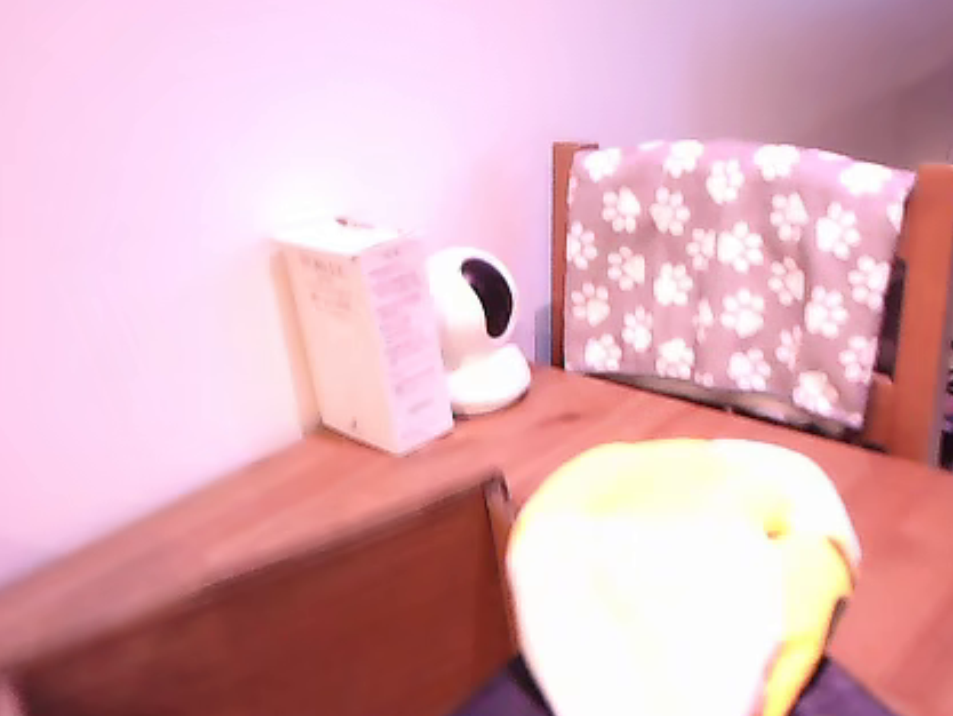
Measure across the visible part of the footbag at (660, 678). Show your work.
True size ≈ 2.8 cm
Endpoints: (552, 709), (829, 631)
Size in pixels = √((829 − 552)² + (709 − 631)²) = 288 px
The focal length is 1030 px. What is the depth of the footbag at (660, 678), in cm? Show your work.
Depth = focal length × true size ÷ size in pixels = 1030 × 2.8 ÷ 288 = 10.0 cm
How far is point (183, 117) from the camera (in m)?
0.604
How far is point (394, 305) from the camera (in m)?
0.661
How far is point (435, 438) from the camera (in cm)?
72.6
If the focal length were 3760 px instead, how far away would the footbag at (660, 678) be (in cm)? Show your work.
Depth = focal length × true size ÷ size in pixels = 3760 × 2.8 ÷ 288 = 36.6 cm
